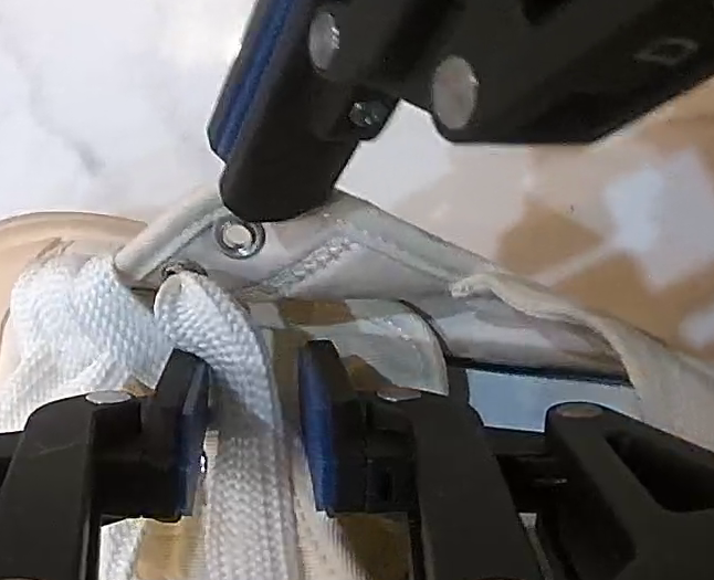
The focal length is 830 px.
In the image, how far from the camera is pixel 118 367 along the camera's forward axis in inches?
6.35

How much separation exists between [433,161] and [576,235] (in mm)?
48

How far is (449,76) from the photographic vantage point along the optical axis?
75 millimetres

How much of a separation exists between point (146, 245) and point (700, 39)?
0.119 m

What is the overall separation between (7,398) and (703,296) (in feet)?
0.554

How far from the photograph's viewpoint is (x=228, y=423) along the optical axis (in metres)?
0.141

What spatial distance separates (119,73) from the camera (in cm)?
29.4

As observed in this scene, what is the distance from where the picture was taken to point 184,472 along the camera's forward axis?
0.360 ft

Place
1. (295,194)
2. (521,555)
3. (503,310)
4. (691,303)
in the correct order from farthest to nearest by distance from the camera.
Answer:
1. (691,303)
2. (503,310)
3. (295,194)
4. (521,555)

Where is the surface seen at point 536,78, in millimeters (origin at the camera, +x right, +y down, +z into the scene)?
(15, -17, 65)

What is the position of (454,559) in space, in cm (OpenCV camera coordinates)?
(0.9, 2.5, 7.2)

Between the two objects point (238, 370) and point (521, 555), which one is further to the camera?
point (238, 370)

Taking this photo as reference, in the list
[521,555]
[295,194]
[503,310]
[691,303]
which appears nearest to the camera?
[521,555]

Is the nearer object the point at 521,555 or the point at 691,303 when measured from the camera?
the point at 521,555

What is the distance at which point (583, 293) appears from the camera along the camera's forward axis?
20.8 centimetres

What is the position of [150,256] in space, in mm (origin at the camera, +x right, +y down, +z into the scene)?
(-39, -6, 155)

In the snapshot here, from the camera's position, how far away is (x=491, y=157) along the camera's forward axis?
0.229 m

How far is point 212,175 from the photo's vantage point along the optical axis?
0.866 ft

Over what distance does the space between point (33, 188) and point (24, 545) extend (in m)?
0.252

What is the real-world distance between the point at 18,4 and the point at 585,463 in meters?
0.337

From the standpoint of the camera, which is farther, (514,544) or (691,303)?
(691,303)

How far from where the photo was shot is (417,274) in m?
0.155

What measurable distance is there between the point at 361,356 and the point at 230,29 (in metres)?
0.158
